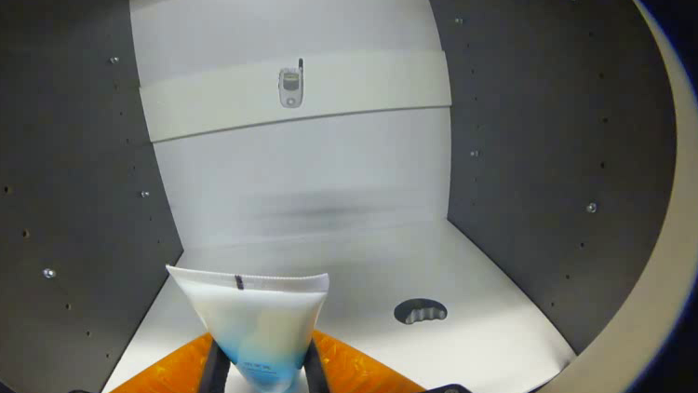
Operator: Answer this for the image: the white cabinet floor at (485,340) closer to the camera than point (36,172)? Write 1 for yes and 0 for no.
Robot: 0
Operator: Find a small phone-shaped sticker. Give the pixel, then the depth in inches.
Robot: (290,86), 11.4 inches
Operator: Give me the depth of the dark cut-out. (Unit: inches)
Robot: 9.0 inches
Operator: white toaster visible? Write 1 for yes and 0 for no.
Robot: 0
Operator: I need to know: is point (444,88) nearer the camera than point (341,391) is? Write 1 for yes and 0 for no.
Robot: 0
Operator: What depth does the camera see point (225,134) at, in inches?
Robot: 11.5 inches
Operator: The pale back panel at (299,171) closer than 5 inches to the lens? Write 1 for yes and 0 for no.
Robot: 0
